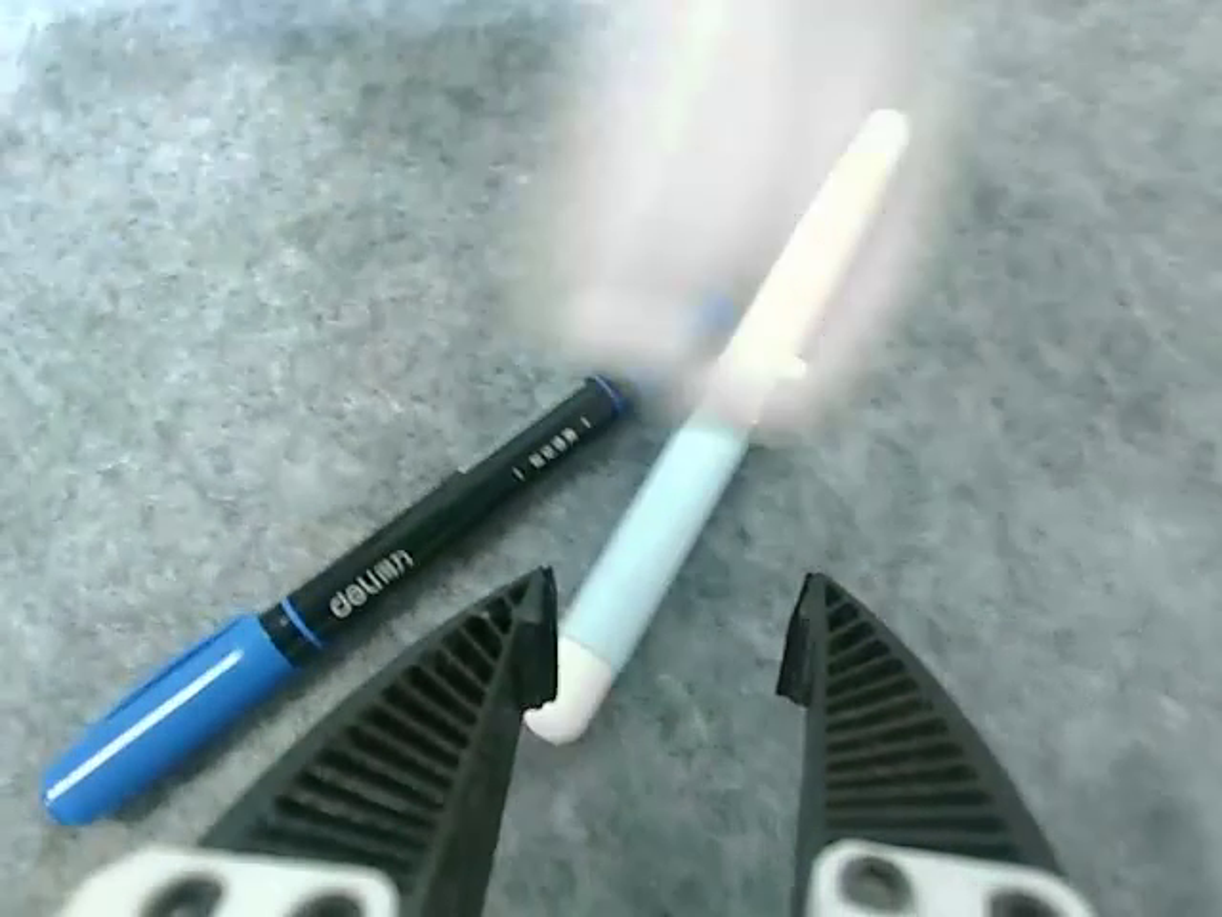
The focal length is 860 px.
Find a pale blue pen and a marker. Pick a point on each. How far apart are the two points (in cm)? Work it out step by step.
Pale blue pen: at (640, 535), depth ≈ 15.1 cm
Marker: at (411, 543), depth ≈ 14.9 cm
Difference across the image ≈ 4.0 cm
Depth difference = 15.1 - 14.9 = 0.2 cm
Total distance = √(difference across the image² + depth difference²) = √(4.0² + 0.2²) = 4.0 cm
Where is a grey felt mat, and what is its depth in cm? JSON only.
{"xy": [230, 230], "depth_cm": 17.5}
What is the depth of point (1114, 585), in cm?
15.4
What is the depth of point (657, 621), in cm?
15.0
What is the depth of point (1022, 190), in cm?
18.4
